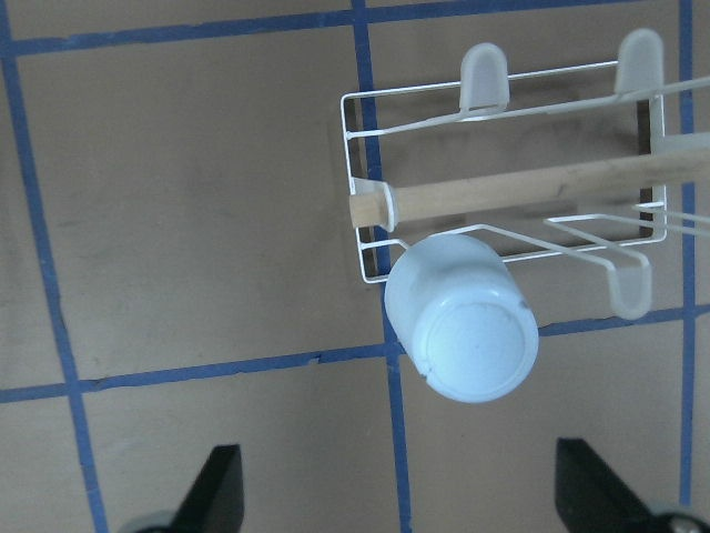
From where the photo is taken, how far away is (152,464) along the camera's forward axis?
1.297 ft

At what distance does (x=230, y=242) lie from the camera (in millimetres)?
372

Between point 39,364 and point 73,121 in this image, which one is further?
point 39,364

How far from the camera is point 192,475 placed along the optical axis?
15.73 inches

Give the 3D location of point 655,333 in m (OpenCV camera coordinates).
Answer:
(0.236, 0.053, 0.408)

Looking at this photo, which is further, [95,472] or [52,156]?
[95,472]

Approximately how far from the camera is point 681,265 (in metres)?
0.399

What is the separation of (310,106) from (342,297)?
0.139 meters

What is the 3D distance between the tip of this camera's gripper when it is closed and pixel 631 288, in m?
0.142

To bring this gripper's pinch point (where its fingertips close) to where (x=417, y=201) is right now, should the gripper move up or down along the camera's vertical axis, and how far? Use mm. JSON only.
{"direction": "up", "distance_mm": 83}

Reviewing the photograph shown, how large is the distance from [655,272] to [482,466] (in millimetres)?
205

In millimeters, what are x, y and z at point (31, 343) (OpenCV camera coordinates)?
(-237, 56, 374)

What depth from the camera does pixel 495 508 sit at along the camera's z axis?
0.423 m

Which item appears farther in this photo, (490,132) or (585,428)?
(585,428)

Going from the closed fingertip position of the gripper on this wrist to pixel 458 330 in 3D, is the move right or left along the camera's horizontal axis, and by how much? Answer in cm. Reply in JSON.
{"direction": "right", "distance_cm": 3.3}

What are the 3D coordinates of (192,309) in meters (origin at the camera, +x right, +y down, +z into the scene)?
(-0.121, 0.031, 0.378)

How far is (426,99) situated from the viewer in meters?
0.363

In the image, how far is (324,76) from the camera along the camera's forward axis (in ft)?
1.173

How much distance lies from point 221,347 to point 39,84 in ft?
0.714

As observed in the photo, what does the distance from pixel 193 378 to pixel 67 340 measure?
0.309ft

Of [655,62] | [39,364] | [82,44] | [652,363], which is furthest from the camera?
[652,363]

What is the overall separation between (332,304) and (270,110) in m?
0.146

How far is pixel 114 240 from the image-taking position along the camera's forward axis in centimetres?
36.6

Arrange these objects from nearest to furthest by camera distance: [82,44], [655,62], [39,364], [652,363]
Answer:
[655,62] → [82,44] → [39,364] → [652,363]

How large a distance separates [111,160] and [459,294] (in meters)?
0.265

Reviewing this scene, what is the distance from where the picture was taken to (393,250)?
381 millimetres

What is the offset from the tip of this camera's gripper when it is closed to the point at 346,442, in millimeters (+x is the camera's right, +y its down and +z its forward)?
(-20, 80, 244)
